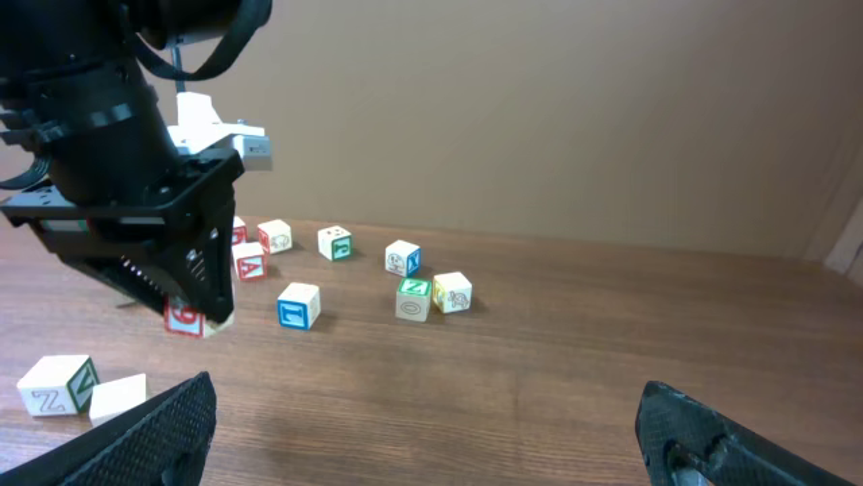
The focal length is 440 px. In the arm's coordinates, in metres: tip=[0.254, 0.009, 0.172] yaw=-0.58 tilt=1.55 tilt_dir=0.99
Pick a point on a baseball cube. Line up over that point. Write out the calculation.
Baseball cube: pixel (453, 289)
Where the gripper would land: below the picture
Offset right in the picture ≈ 0.037 m
Offset up in the picture ≈ 0.308 m
Picture right, in the arm's axes = (cos(yaw), sin(yaw)) = (cos(-0.58), sin(-0.58)) = (0.836, -0.548)
Picture up, in the arm's axes = (-sin(yaw), cos(yaw)) = (0.548, 0.836)
Move = offset right * picture right + offset up * picture up = 0.037 * (0.836, -0.548) + 0.308 * (0.548, 0.836) = (0.200, 0.237) m
Target = tip + move = (0.254, 0.009) + (0.200, 0.237) = (0.454, 0.246) m
Length of the move = sqrt(0.200^2 + 0.237^2) = 0.310 m
Lined up already (within 0.02 m)? 0.310 >= 0.02, so no
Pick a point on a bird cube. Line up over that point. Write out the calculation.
Bird cube: pixel (55, 386)
Where the gripper would land: below the picture
Offset right in the picture ≈ -0.242 m
Offset up in the picture ≈ 0.152 m
Picture right, in the arm's axes = (cos(yaw), sin(yaw)) = (cos(-0.58), sin(-0.58)) = (0.836, -0.548)
Picture up, in the arm's axes = (-sin(yaw), cos(yaw)) = (0.548, 0.836)
Move = offset right * picture right + offset up * picture up = -0.242 * (0.836, -0.548) + 0.152 * (0.548, 0.836) = (-0.119, 0.260) m
Target = tip + move = (0.254, 0.009) + (-0.119, 0.260) = (0.135, 0.269) m
Length of the move = sqrt((-0.119)^2 + 0.260^2) = 0.286 m
Lined up already (within 0.02 m)? 0.286 >= 0.02, so no
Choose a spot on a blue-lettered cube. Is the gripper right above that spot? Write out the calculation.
Blue-lettered cube: pixel (402, 254)
Where the gripper would land: below the picture
Offset right in the picture ≈ -0.019 m
Offset up in the picture ≈ 0.380 m
Picture right, in the arm's axes = (cos(yaw), sin(yaw)) = (cos(-0.58), sin(-0.58)) = (0.836, -0.548)
Picture up, in the arm's axes = (-sin(yaw), cos(yaw)) = (0.548, 0.836)
Move = offset right * picture right + offset up * picture up = -0.019 * (0.836, -0.548) + 0.380 * (0.548, 0.836) = (0.192, 0.328) m
Target = tip + move = (0.254, 0.009) + (0.192, 0.328) = (0.446, 0.337) m
Length of the move = sqrt(0.192^2 + 0.328^2) = 0.380 m
Lined up (within 0.02 m)? 0.380 >= 0.02, so no
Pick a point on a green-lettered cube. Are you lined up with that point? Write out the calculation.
Green-lettered cube: pixel (414, 289)
Where the gripper would land: below the picture
Offset right in the picture ≈ -0.003 m
Offset up in the picture ≈ 0.300 m
Picture right, in the arm's axes = (cos(yaw), sin(yaw)) = (cos(-0.58), sin(-0.58)) = (0.836, -0.548)
Picture up, in the arm's axes = (-sin(yaw), cos(yaw)) = (0.548, 0.836)
Move = offset right * picture right + offset up * picture up = -0.003 * (0.836, -0.548) + 0.300 * (0.548, 0.836) = (0.162, 0.252) m
Target = tip + move = (0.254, 0.009) + (0.162, 0.252) = (0.416, 0.261) m
Length of the move = sqrt(0.162^2 + 0.252^2) = 0.300 m
Lined up (within 0.02 m)? 0.300 >= 0.02, so no
